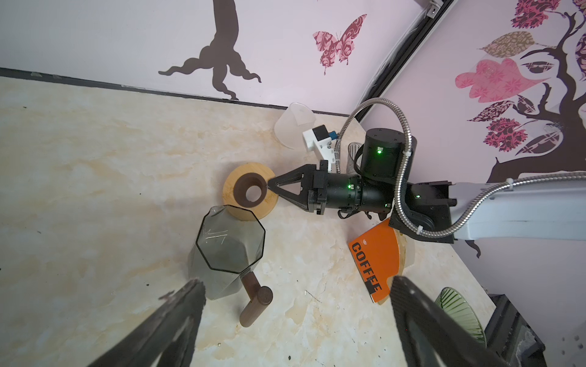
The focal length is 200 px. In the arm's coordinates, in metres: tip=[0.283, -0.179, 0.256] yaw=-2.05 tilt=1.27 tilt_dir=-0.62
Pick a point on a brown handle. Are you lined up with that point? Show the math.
Brown handle: pixel (259, 293)
Going straight down, the gripper lands at: (214, 354)
Error right in the image ≈ 0.024 m
Error up in the image ≈ 0.042 m
Image right, in the arm's axes = (cos(yaw), sin(yaw)) = (cos(-2.05), sin(-2.05)) = (-0.461, -0.887)
Image up, in the arm's axes = (-sin(yaw), cos(yaw)) = (0.887, -0.461)
Move = error right × image right + error up × image up = 0.024 × (-0.461, -0.887) + 0.042 × (0.887, -0.461) = (0.026, -0.041) m
Target = tip + move = (0.283, -0.179) + (0.026, -0.041) = (0.309, -0.220) m
Distance to move = √(0.026² + (-0.041)²) = 0.049 m
Lined up (within 0.02 m)? 0.049 ≥ 0.02, so no
